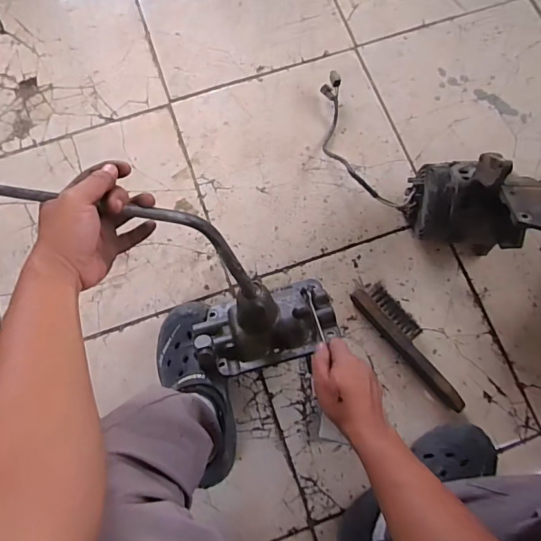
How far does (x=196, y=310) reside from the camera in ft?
2.410

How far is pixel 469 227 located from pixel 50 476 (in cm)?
63.9

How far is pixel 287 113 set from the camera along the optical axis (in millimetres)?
881

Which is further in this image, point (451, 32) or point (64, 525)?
point (451, 32)

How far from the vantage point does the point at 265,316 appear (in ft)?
2.061

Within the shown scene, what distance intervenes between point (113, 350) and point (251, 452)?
0.289 metres

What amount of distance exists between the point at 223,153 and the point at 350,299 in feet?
1.212

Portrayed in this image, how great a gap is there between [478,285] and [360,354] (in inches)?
9.66

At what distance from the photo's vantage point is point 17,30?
94.3cm

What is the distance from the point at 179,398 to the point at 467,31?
0.915 m

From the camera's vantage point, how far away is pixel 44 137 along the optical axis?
88.1cm

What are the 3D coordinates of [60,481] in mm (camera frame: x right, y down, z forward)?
(-119, 120, 255)

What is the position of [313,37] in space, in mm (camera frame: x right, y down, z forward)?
(89, -485, 930)

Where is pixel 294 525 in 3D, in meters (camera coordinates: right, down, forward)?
(0.038, 0.398, 0.699)

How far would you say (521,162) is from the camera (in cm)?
85.3

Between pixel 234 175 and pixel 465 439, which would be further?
pixel 234 175

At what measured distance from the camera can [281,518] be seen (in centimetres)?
70.0

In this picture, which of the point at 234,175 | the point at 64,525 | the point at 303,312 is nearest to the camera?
the point at 64,525

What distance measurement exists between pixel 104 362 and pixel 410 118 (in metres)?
0.730

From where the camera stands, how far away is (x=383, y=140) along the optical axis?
2.847ft

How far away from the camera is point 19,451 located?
0.255 metres

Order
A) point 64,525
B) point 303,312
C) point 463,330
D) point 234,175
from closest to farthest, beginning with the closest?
1. point 64,525
2. point 303,312
3. point 463,330
4. point 234,175

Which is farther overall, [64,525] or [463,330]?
[463,330]
